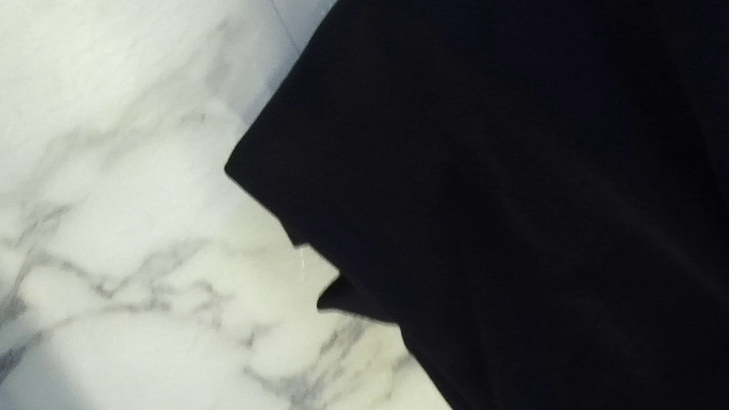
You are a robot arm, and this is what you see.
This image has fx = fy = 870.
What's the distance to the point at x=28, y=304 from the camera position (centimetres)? 51.0 centimetres
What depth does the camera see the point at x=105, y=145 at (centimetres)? 43.8 centimetres
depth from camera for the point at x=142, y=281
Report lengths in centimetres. 46.2 centimetres
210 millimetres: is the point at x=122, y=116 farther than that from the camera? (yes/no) Yes
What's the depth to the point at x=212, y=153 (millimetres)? 409 millimetres
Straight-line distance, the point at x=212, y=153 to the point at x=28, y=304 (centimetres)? 17.1 centimetres
